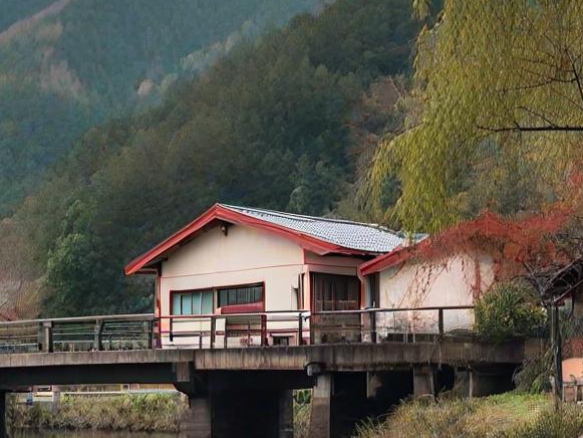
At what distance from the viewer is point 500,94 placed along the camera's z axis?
1242 cm

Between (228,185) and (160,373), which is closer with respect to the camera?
(160,373)

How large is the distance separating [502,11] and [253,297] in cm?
2424

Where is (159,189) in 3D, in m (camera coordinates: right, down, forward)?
(-6.62, -1.48, 69.98)

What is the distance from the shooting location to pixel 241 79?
259ft

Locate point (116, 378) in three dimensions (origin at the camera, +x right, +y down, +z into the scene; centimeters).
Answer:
(-389, 355, 3107)

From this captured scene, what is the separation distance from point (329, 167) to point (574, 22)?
58.3 m

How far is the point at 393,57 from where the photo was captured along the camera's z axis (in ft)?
245

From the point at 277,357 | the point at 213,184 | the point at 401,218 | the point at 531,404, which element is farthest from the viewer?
the point at 213,184

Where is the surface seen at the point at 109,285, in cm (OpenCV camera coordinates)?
(-853, 314, 6553)

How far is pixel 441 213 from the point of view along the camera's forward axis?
44.1 feet

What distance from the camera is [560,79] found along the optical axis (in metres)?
12.1

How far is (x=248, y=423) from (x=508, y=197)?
34.9 feet

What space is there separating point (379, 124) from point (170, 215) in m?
11.3

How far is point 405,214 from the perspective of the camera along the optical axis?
13.7m

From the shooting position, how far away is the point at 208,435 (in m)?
31.5

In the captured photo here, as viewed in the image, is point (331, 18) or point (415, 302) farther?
point (331, 18)

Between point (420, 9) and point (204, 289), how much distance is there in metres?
24.6

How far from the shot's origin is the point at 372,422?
27459mm

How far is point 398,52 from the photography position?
74.6 meters

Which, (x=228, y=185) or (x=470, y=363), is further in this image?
(x=228, y=185)

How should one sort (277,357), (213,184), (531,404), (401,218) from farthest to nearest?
(213,184), (277,357), (531,404), (401,218)

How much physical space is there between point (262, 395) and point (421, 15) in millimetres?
20598
